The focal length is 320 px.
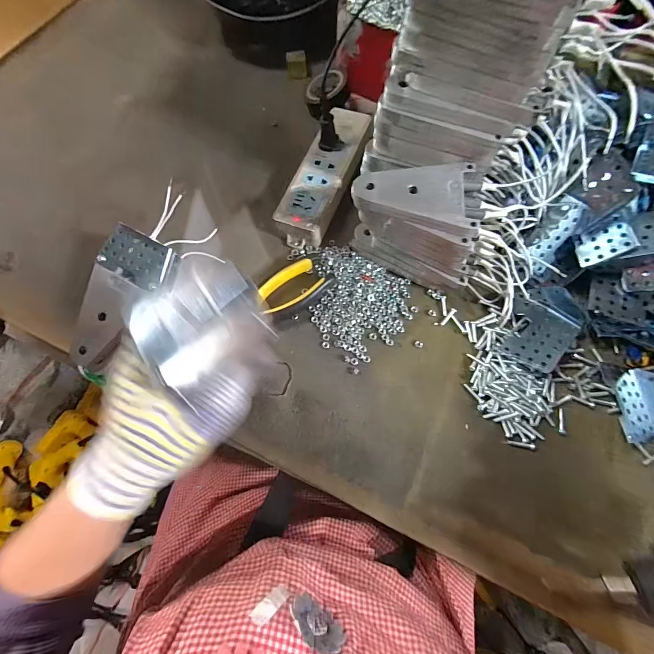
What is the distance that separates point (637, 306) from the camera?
0.30 metres

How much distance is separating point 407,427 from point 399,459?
0.03 m

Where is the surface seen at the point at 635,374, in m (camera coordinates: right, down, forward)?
(0.291, 0.045, 0.298)

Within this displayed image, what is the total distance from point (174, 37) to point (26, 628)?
704mm

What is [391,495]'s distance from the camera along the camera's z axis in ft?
0.90

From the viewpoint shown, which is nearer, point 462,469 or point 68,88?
point 462,469

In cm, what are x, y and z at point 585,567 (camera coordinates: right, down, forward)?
(20.4, 19.0, 24.9)

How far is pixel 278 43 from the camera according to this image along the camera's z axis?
51.4cm

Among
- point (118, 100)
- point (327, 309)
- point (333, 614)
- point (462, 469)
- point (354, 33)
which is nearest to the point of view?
point (333, 614)

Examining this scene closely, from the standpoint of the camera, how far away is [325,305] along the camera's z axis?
33.3 centimetres

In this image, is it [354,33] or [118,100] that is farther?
[118,100]

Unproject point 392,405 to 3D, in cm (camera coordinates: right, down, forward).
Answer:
(6.2, 7.4, 29.9)

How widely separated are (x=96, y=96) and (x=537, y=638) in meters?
1.47

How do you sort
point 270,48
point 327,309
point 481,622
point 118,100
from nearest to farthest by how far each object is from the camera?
point 327,309, point 118,100, point 270,48, point 481,622

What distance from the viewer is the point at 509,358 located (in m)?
0.30

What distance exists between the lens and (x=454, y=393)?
0.30 meters

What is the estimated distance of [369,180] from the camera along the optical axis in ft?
0.88

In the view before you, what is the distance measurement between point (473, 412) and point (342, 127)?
351 mm

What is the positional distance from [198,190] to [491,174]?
31.2 centimetres

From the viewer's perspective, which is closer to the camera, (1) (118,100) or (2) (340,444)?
(2) (340,444)

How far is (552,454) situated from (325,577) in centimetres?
22.2

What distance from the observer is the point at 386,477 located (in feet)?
0.92

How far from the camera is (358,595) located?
0.779ft
